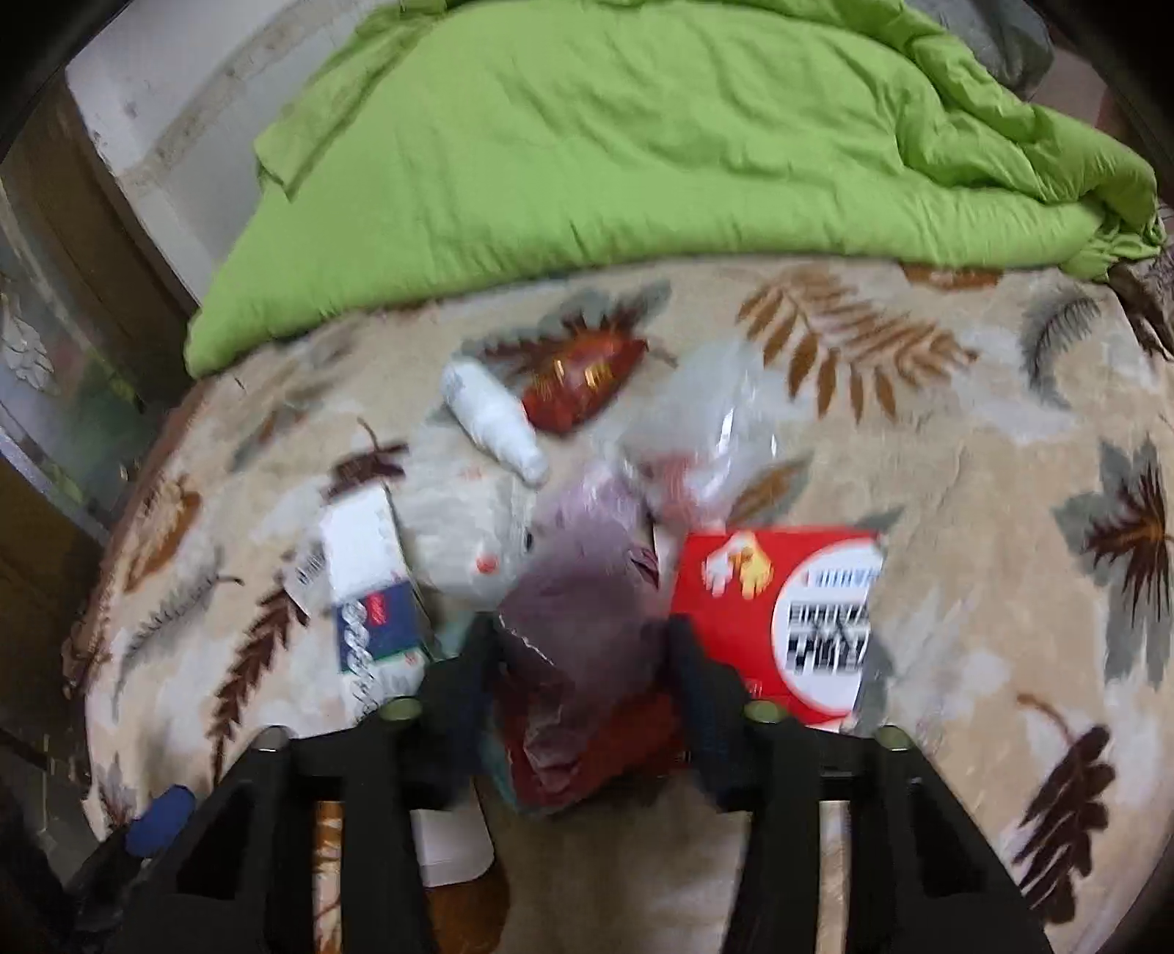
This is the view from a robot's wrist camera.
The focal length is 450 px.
depth from camera, the crumpled purple-red wrapper vs the carton at [367, 580]: closer
The translation of the red card at [793, 616] that puts it where the white bottle at [491, 418] is, in camera coordinates, is 104mm left, 74mm up and 90mm forward.
Since the red card won't move, the crumpled purple-red wrapper must go to the right in the image to meet it.
